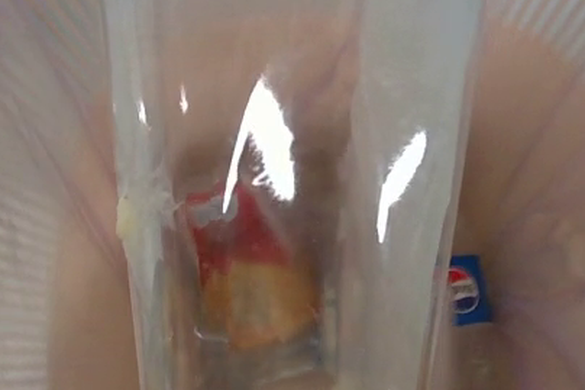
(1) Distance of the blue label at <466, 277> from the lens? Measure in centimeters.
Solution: 32.8
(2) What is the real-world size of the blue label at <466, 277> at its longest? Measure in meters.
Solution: 0.040
